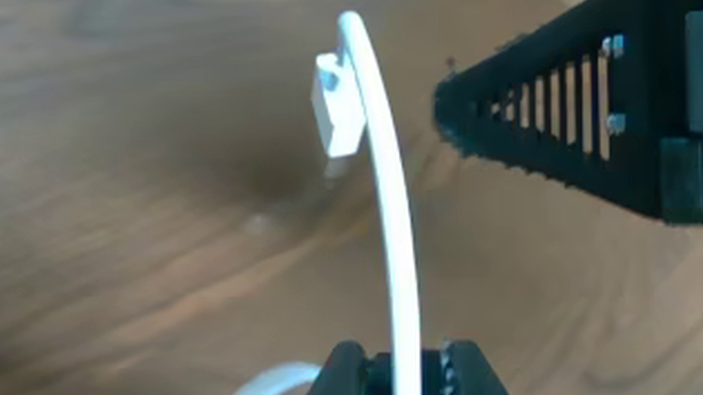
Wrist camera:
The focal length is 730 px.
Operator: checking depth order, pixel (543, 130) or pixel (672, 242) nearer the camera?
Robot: pixel (543, 130)
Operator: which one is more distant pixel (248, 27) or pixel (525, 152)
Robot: pixel (248, 27)
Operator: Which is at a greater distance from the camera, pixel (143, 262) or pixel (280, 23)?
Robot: pixel (280, 23)
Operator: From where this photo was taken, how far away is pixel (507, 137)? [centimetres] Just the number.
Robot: 20.7
